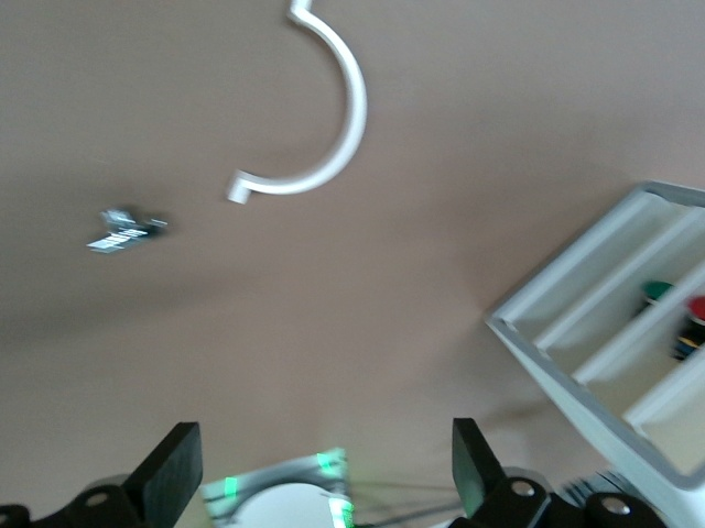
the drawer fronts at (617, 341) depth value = 44 centimeters
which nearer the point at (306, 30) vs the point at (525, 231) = The point at (306, 30)
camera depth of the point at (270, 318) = 49 centimeters
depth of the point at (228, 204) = 42 centimeters
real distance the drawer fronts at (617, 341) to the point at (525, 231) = 17 centimeters
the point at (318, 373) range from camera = 54 centimeters
